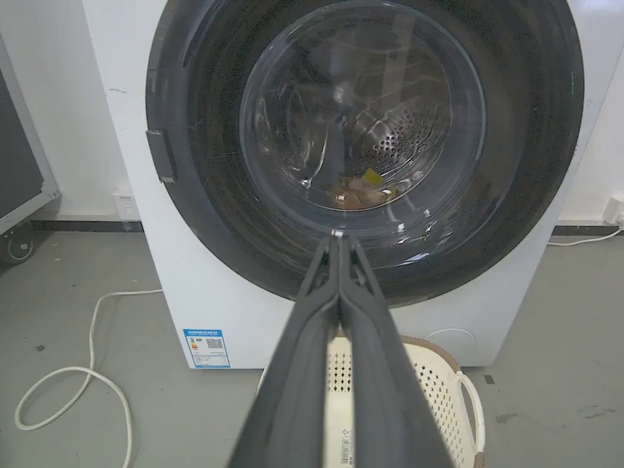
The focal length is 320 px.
Estimate how far point (127, 127) lies from point (472, 63) in the physical scene. Reply in plain English.
Answer: approx 0.415 meters
Estimate how far point (26, 429) lies from point (478, 125) in the physical scene. Reply in plain English.
Answer: approx 0.904 meters
Estimate how far point (496, 351) lies from point (476, 383) in the physical scene. Reply in plain English.
Answer: approx 0.083 meters
Could you estimate how far point (127, 127) is from the camera? Reply in plain English.
Answer: Looks like 0.399 meters.
What distance is point (476, 383) from the camera at? Reply in plain English.
Answer: Approximately 0.618 meters.
Of the two, point (26, 429) and point (82, 43), which one is farther back? Reply in plain English.
Answer: Point (82, 43), by depth.
Which is further off, point (496, 351) or point (478, 125)? Reply in plain English.
Answer: Point (496, 351) is farther.
Tell me the distance from the viewpoint to point (472, 63). Reply in plain English.
Answer: 0.329 meters from the camera.
